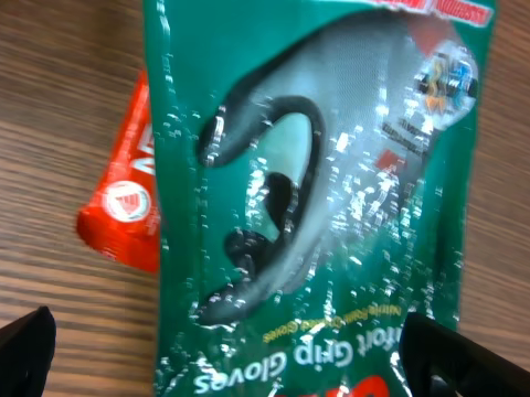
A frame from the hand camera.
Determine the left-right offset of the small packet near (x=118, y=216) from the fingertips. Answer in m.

left: 0.037 m

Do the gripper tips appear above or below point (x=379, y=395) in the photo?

above

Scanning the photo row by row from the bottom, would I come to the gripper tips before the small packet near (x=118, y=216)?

yes

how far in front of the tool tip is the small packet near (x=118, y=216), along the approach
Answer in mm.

35 mm

